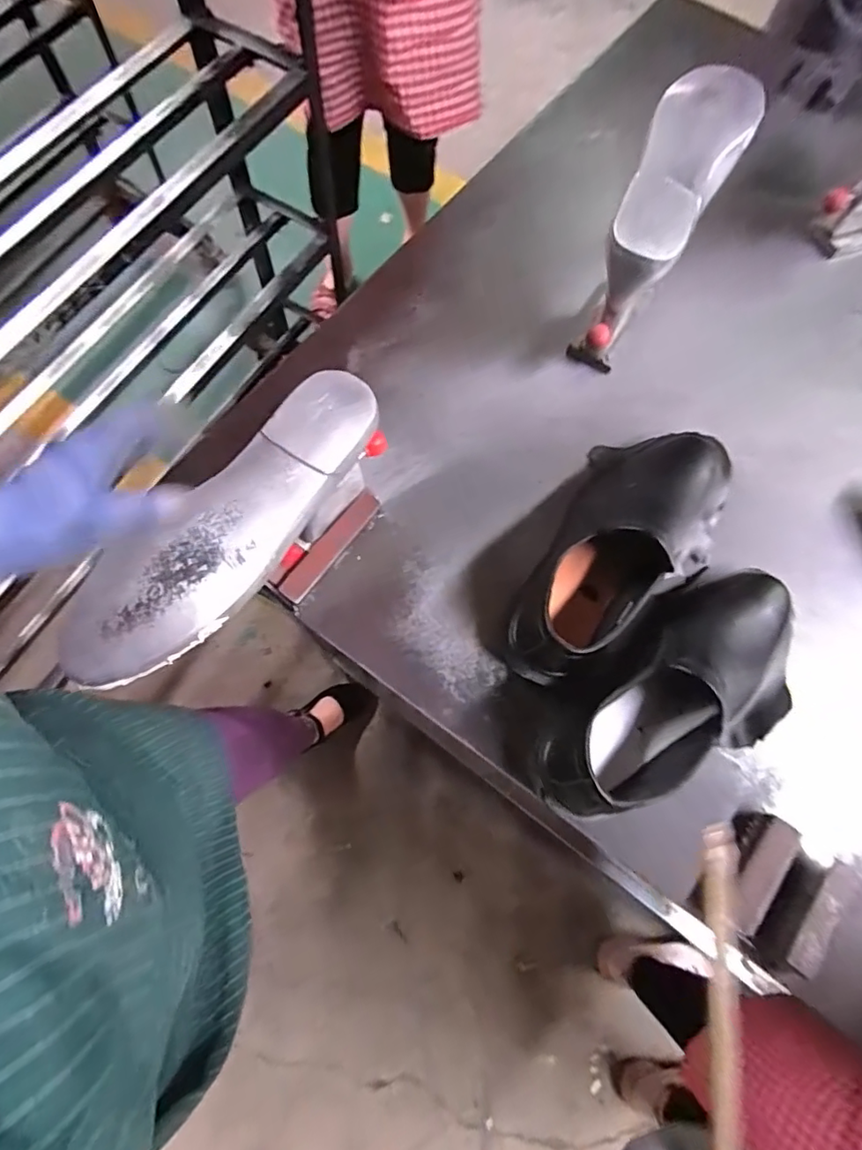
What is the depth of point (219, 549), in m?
0.432
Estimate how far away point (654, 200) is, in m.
0.560
